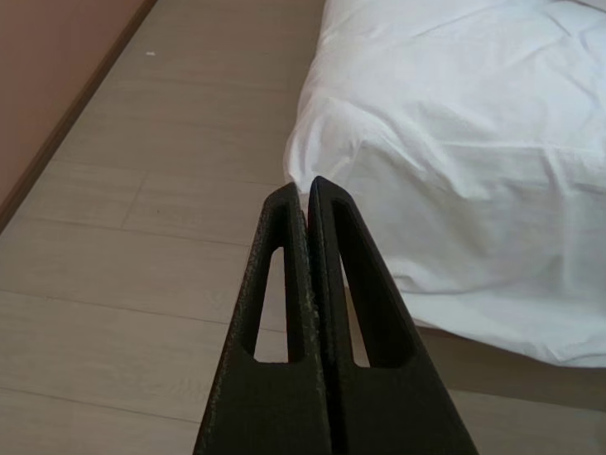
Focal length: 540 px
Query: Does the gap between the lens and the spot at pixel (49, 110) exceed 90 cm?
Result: Yep.
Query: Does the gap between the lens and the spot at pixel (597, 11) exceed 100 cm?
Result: Nope.
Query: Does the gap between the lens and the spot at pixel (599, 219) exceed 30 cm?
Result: Yep.
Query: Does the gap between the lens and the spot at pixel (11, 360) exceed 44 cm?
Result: Yep.
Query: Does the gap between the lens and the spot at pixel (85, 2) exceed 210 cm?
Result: Nope.
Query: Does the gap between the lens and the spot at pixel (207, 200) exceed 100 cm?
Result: Yep.
